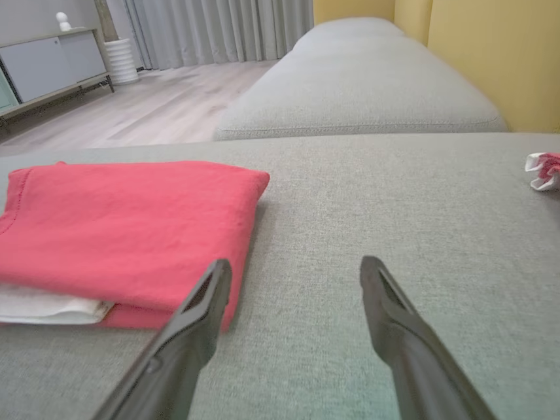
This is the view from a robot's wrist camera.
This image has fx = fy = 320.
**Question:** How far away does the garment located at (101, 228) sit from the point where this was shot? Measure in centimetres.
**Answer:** Roughly 20.8cm.

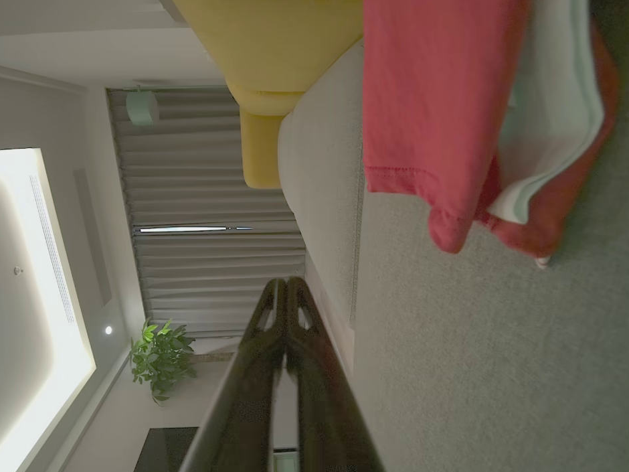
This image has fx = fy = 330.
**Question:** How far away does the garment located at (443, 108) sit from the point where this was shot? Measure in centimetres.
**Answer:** Roughly 15.2cm.

